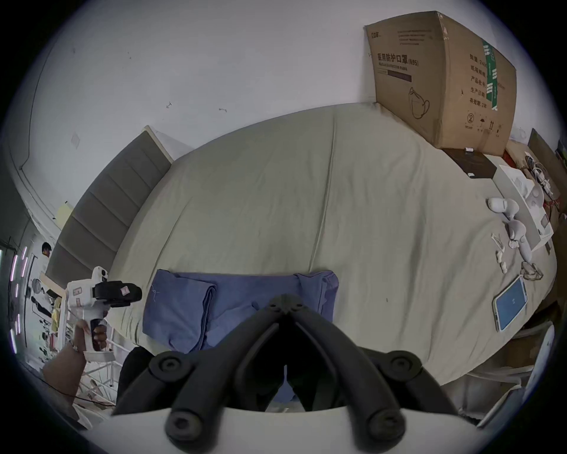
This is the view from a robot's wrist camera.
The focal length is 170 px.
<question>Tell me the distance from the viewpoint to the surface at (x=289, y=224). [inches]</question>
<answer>Approx. 14.2 inches.</answer>
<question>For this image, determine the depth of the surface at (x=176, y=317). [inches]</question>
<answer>Approx. 11.0 inches.</answer>
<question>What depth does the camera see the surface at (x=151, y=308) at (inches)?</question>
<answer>Approx. 12.2 inches.</answer>
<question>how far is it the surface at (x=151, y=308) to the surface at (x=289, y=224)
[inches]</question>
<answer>Approx. 16.4 inches.</answer>
